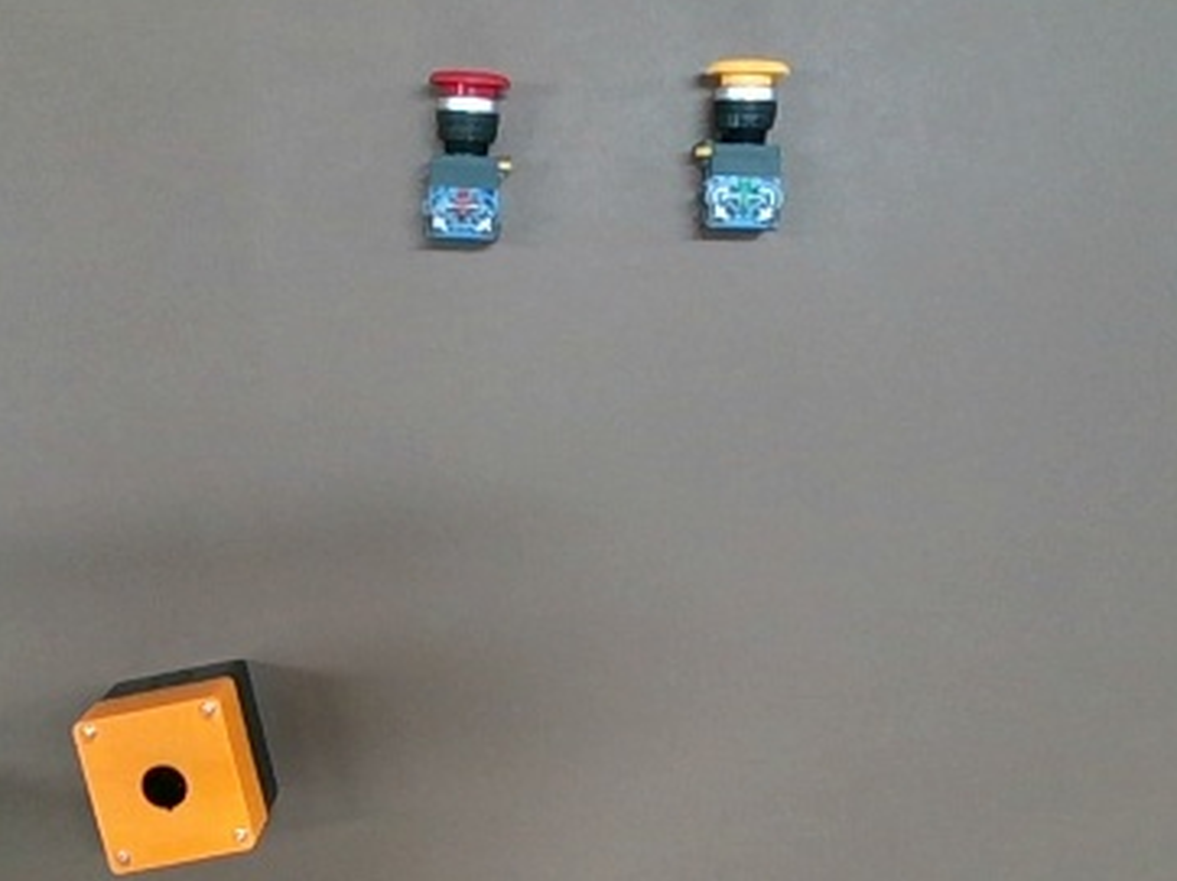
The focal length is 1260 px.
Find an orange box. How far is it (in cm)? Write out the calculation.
Pixel: (180, 785)
Edges: (155, 678), (197, 859)
Size in pixels = √((197 − 155)² + (859 − 678)²) = 186 px
Actual size ≈ 8.8 cm
Distance = focal length × actual size ÷ size in pixels = 1260 × 8.8 ÷ 186 = 59.6 cm
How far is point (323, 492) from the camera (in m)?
0.634
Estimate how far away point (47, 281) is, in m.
0.618
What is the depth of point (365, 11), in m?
0.596
